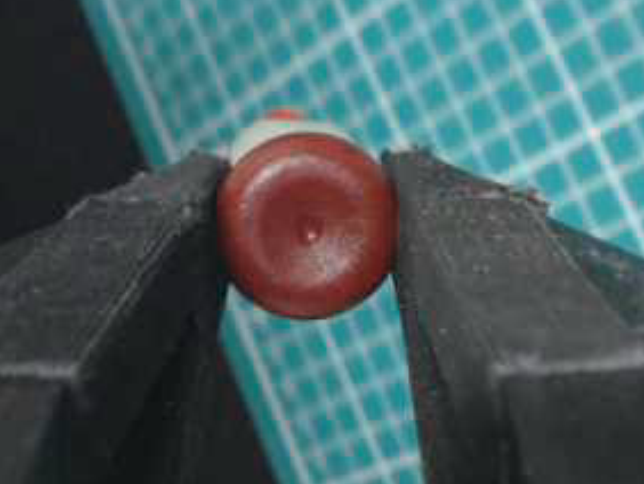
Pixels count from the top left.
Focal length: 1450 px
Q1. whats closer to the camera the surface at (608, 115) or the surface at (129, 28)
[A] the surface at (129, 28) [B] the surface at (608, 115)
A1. [B]

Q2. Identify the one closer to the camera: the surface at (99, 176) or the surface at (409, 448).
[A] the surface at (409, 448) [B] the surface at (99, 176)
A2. [A]

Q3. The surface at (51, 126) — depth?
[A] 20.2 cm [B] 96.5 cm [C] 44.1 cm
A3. [C]

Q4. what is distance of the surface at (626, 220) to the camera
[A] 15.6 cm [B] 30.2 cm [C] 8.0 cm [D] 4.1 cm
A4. [B]

